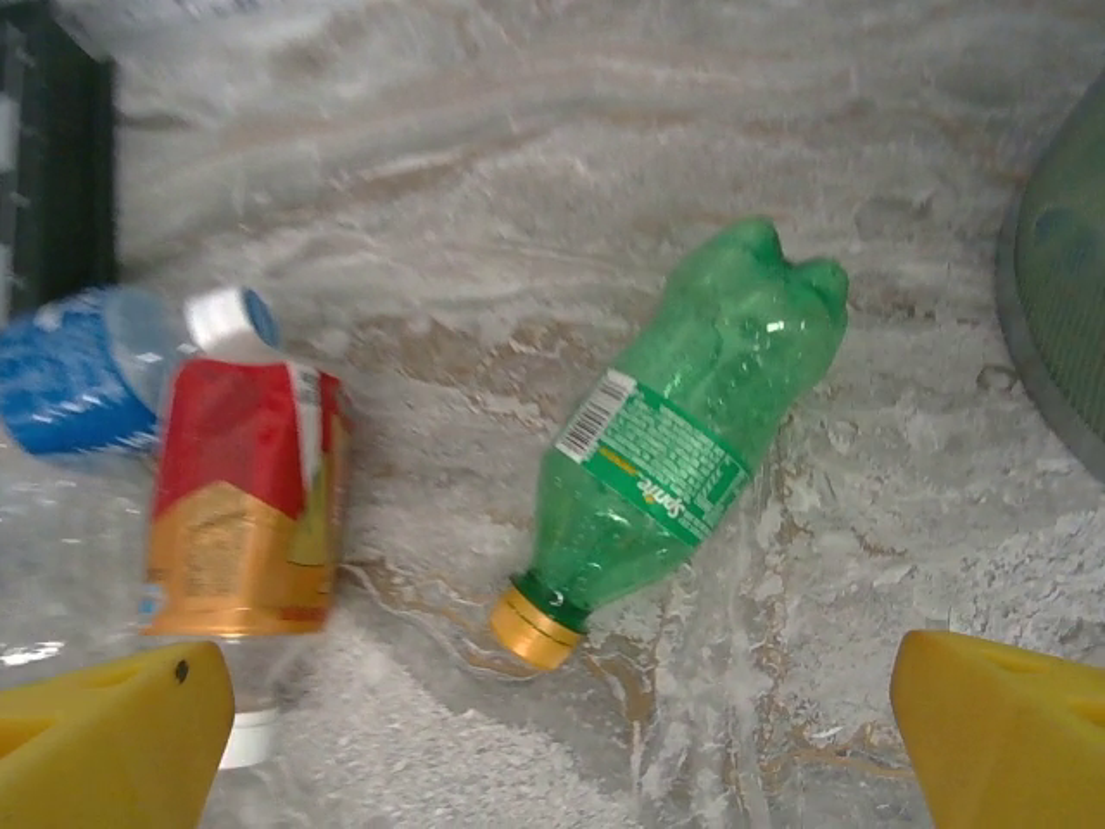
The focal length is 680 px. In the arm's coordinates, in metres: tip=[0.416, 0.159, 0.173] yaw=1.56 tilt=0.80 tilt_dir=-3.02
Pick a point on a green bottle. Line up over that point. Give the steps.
Green bottle: pixel (669, 436)
Spot straight below the gripper: (623, 663)
Gap right in the picture ≈ 0.020 m
Gap up in the picture ≈ 0.063 m
Picture right, in the arm's axes = (cos(yaw), sin(yaw)) = (cos(1.56), sin(1.56)) = (0.011, 1.000)
Picture up, in the arm's axes = (-sin(yaw), cos(yaw)) = (-1.000, 0.011)
Move = gap right × picture right + gap up × picture up = 0.020 × (0.011, 1.000) + 0.063 × (-1.000, 0.011) = (-0.063, 0.021) m
New position = tip + move = (0.416, 0.159) + (-0.063, 0.021) = (0.353, 0.180) m
Length of the move = √((-0.063)² + 0.021²) = 0.066 m
Lined up to begin with (within 0.02 m)? 0.066 ≥ 0.02, so no
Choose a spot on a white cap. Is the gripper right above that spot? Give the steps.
White cap: pixel (254, 726)
Spot straight below the gripper: (623, 663)
Gap right in the picture ≈ -0.117 m
Gap up in the picture ≈ -0.017 m
Picture right, in the arm's axes = (cos(yaw), sin(yaw)) = (cos(1.56), sin(1.56)) = (0.011, 1.000)
Picture up, in the arm's axes = (-sin(yaw), cos(yaw)) = (-1.000, 0.011)
Move = gap right × picture right + gap up × picture up = -0.117 × (0.011, 1.000) + (-0.017) × (-1.000, 0.011) = (0.016, -0.117) m
New position = tip + move = (0.416, 0.159) + (0.016, -0.117) = (0.432, 0.042) m
Length of the move = √(0.016² + (-0.117)²) = 0.118 m
Lined up (within 0.02 m)? 0.118 ≥ 0.02, so no
